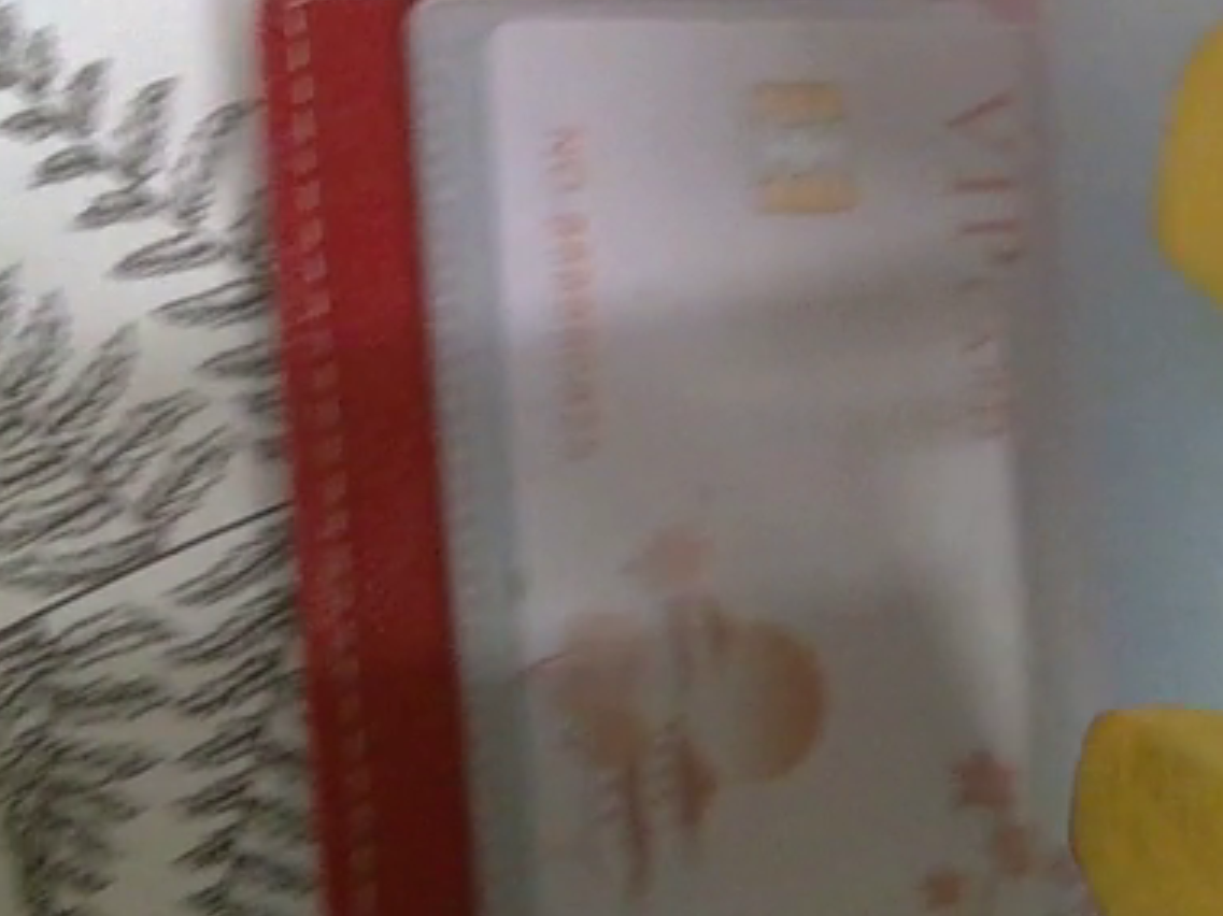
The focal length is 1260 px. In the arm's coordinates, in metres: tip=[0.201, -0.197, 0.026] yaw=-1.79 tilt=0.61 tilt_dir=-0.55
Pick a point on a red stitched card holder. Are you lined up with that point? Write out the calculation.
Red stitched card holder: pixel (359, 491)
Going straight down, the gripper lands at: (527, 737)
Error right in the image ≈ -0.014 m
Error up in the image ≈ 0.020 m
Image right, in the arm's axes = (cos(yaw), sin(yaw)) = (cos(-1.79), sin(-1.79)) = (-0.217, -0.976)
Image up, in the arm's axes = (-sin(yaw), cos(yaw)) = (0.976, -0.217)
Move = error right × image right + error up × image up = -0.014 × (-0.217, -0.976) + 0.020 × (0.976, -0.217) = (0.023, 0.009) m
Target = tip + move = (0.201, -0.197) + (0.023, 0.009) = (0.224, -0.188) m
Length of the move = √(0.023² + 0.009²) = 0.025 m
Lined up (within 0.02 m)? 0.025 ≥ 0.02, so no
